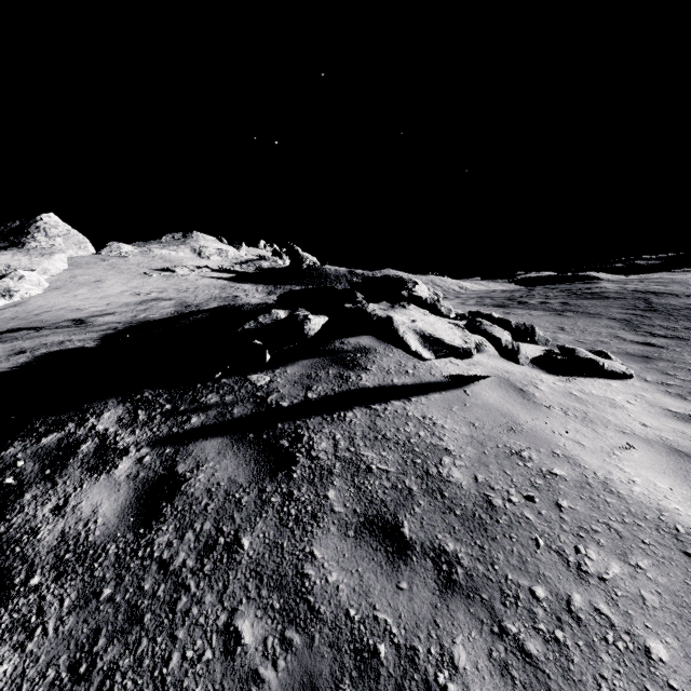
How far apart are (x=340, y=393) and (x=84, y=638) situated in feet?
9.81

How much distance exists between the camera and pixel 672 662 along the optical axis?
1.76 m

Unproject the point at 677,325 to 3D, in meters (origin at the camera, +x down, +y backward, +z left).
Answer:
(-0.51, -8.82, -8.48)

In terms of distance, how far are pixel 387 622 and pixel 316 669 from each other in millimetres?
445

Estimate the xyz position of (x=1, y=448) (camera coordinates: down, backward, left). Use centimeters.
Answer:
(101, -339, 337)

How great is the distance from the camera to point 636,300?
1322 cm

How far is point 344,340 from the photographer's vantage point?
618 cm

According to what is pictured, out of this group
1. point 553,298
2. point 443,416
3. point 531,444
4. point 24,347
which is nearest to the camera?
point 531,444

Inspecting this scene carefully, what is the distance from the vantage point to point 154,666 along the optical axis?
1.89 m

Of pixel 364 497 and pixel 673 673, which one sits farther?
pixel 364 497

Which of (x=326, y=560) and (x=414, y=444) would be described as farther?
(x=414, y=444)

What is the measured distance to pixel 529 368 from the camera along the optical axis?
17.6 feet

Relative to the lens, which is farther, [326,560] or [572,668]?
[326,560]

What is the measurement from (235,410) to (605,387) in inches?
201

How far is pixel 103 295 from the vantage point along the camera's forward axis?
2503 centimetres

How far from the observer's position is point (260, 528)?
2.64m

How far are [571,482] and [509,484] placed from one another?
506mm

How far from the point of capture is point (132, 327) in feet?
40.5

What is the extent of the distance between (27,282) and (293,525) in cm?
3023

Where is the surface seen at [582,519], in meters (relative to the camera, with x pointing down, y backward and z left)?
(1.27, -2.52, -1.73)

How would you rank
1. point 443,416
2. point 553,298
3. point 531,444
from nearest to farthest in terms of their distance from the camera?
1. point 531,444
2. point 443,416
3. point 553,298

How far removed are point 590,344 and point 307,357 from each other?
20.6 feet

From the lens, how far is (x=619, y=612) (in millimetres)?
1973
